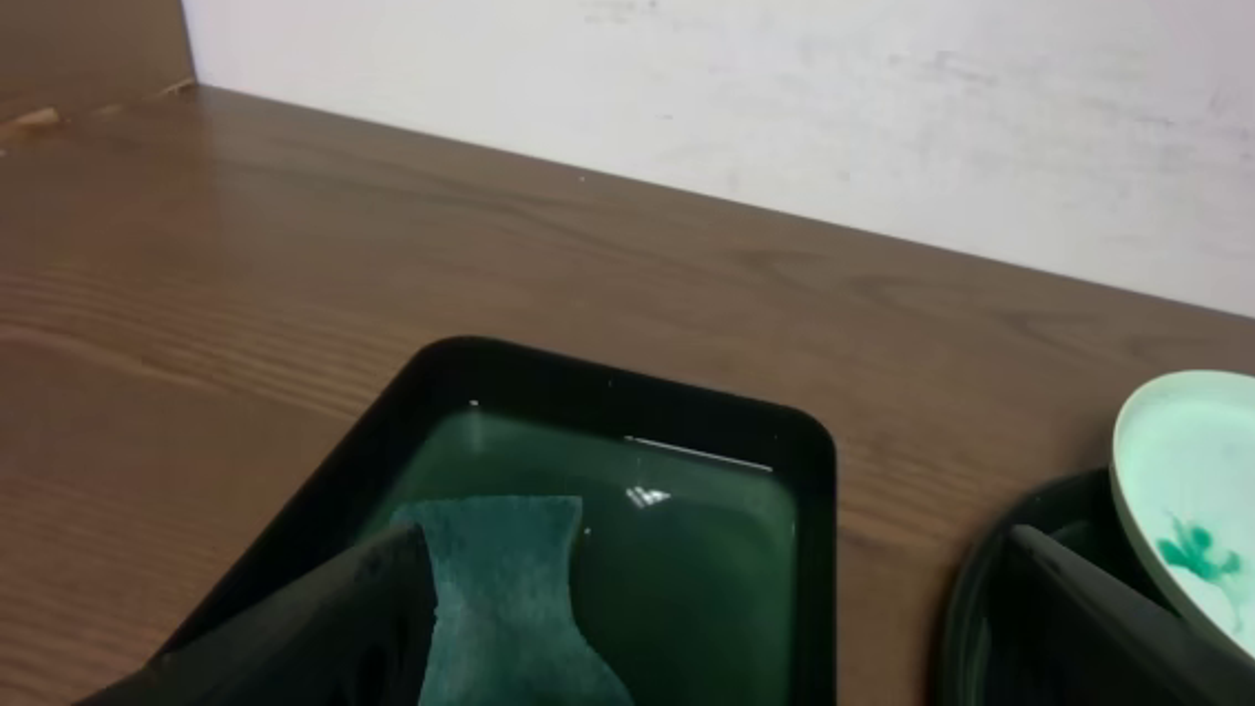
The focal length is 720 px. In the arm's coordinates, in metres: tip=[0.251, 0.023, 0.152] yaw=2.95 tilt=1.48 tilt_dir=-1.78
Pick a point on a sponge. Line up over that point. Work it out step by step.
Sponge: at (510, 596)
Going straight down, the gripper lands: below the image
Error right in the image ~ -0.046 m
Error up in the image ~ 0.105 m
Image right, in the arm's axes = (cos(yaw), sin(yaw)) = (cos(2.95), sin(2.95)) = (-0.982, 0.190)
Image up, in the arm's axes = (-sin(yaw), cos(yaw)) = (-0.190, -0.982)
Move = error right * image right + error up * image up = -0.046 * (-0.982, 0.190) + 0.105 * (-0.190, -0.982) = (0.025, -0.112) m
Goal = tip + move = (0.251, 0.023) + (0.025, -0.112) = (0.276, -0.089) m
Distance to move = sqrt(0.025**2 + (-0.112)**2) = 0.115 m
Lined up already (within 0.02 m)? 0.115 >= 0.02, so no
